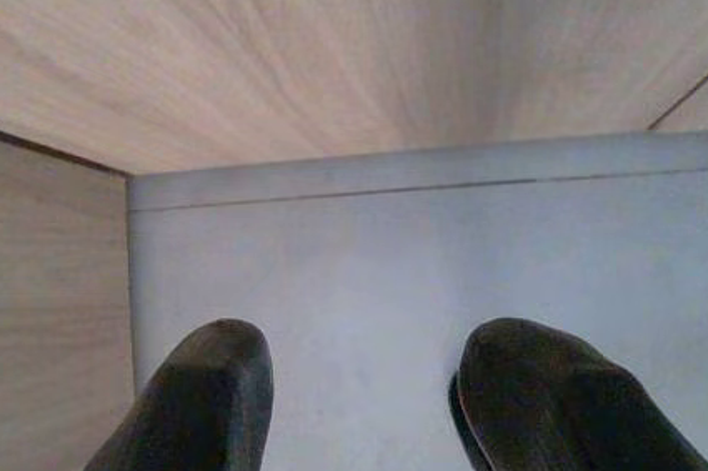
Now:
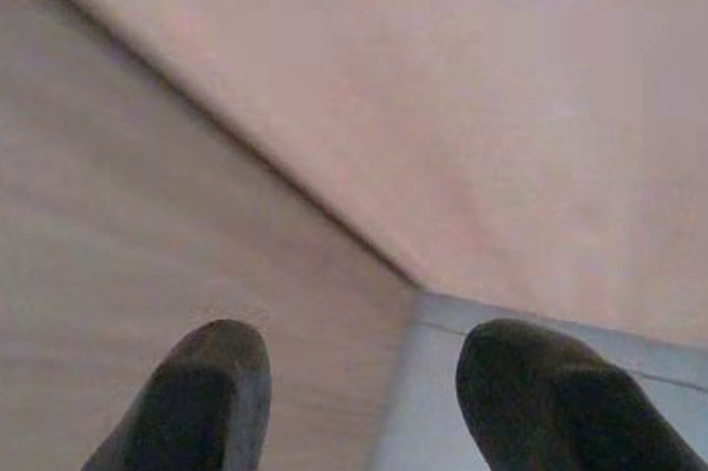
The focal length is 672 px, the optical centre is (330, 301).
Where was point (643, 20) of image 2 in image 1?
out of view
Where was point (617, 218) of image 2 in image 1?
[163, 24]
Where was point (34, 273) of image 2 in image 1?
out of view
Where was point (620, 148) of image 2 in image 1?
out of view
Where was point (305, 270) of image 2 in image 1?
out of view
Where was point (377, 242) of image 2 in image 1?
[23, 133]
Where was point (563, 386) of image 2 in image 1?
on the gripper
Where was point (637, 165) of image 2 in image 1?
out of view
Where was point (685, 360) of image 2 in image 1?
[391, 170]
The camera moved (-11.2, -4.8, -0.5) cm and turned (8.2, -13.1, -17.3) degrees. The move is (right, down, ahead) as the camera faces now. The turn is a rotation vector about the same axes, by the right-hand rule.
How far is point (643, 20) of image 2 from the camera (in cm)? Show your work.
In image 1: out of view, so can't triangulate
Estimated depth ≈ 16.9 cm
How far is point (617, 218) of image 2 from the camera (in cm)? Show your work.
In image 1: (163, 24)
Lens distortion: small
Corrected for the turn = (163, 24) rotated by (-8.2, 13.1, 17.3) degrees = (392, 122)
Disparity in x = 392 - 617 = -225 px
Pixels from centre = 392 - 330 = 62 px
Depth = (focal length · move right - pixels from centre · move ahead) / disparity = (672 · (-11.2) - 62 · (-0.5)) / (-225) = (-7526.4 - (-31)) / (-225) = -7495.4 / (-225) = 33.3 cm
